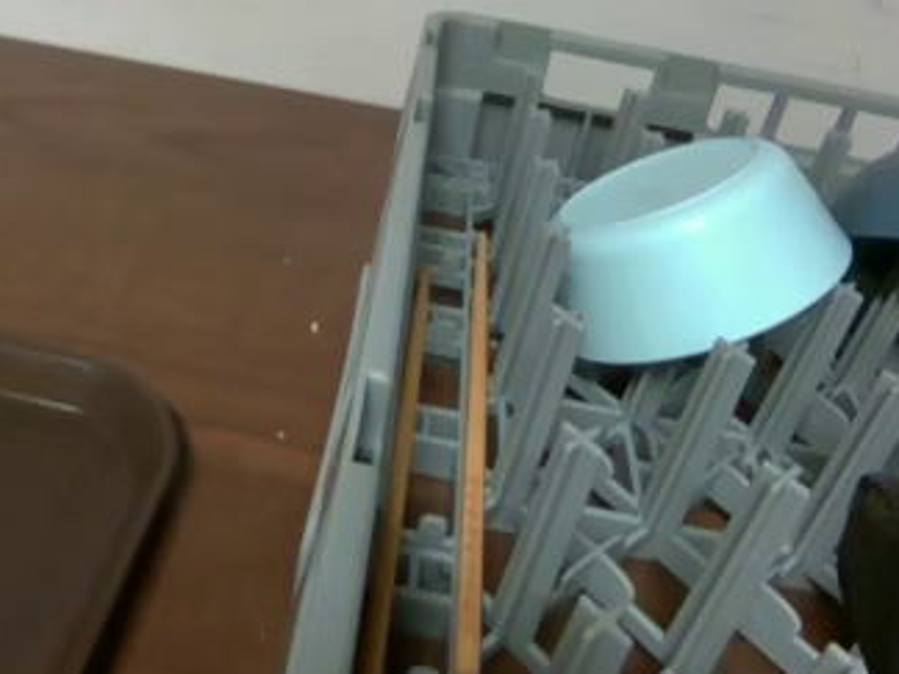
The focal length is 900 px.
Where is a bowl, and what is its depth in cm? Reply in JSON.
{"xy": [711, 248], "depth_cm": 31.3}
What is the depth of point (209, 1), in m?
0.59
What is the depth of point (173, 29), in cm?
60.6
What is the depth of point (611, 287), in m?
0.33
